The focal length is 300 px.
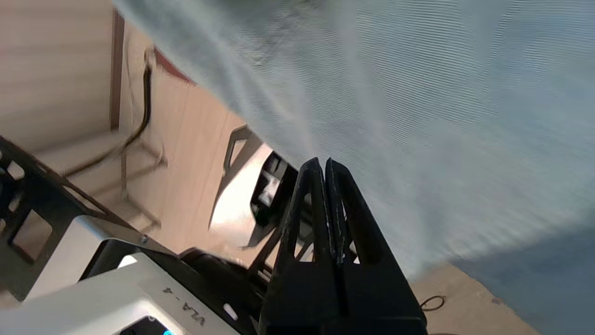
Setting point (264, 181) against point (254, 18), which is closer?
point (254, 18)

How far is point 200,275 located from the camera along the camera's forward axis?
0.404 meters

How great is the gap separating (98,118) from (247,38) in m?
1.464

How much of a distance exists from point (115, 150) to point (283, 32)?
1442mm

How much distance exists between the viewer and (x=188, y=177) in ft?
4.628

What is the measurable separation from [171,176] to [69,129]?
1.504 feet

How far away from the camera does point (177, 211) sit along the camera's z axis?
5.045ft

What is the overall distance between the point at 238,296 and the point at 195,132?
1008 mm

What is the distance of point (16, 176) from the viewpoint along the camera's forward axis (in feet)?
1.295

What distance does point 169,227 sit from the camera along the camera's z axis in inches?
63.53

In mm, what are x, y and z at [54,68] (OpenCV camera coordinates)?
(-906, -377, 1104)

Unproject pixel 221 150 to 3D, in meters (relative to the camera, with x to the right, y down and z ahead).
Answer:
(-0.326, -0.081, 1.266)

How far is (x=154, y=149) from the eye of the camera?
57.11 inches

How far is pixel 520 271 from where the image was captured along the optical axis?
24.8 centimetres

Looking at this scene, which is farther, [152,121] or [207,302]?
[152,121]

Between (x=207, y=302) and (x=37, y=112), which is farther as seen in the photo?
(x=37, y=112)

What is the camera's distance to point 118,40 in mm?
1260

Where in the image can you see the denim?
(418, 92)
